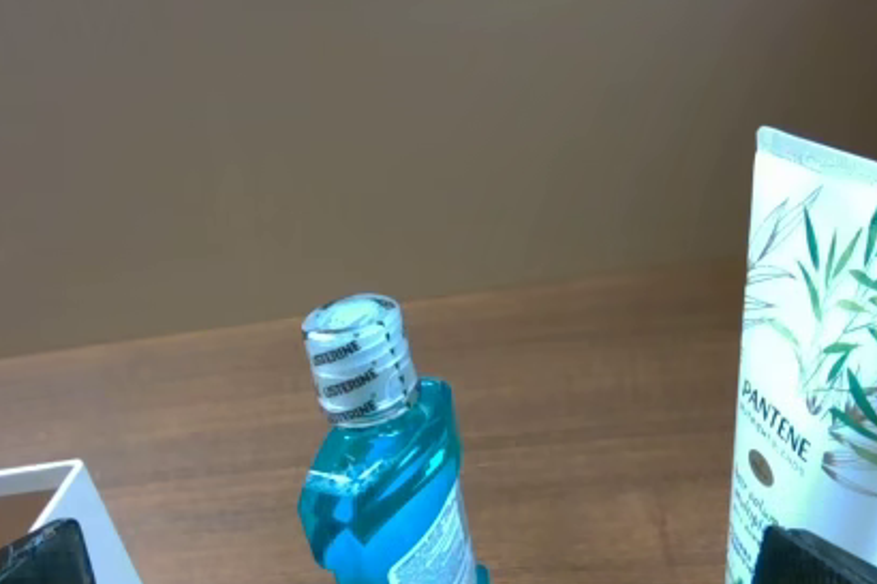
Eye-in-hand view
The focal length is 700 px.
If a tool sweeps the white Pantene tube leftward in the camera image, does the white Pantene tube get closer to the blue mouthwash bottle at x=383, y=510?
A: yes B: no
A
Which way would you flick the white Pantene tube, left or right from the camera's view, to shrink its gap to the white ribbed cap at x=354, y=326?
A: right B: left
B
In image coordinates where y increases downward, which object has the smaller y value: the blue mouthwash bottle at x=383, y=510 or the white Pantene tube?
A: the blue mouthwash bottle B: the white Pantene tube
B
